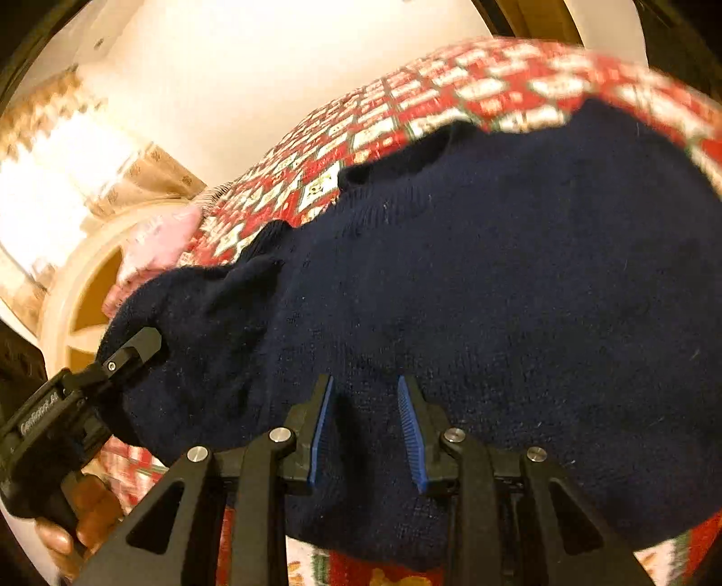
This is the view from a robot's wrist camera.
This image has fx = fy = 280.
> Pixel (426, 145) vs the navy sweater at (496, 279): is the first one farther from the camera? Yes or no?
Yes.
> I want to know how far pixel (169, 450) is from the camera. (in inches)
Around 5.0 inches.
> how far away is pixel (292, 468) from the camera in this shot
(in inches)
Around 2.5 inches.
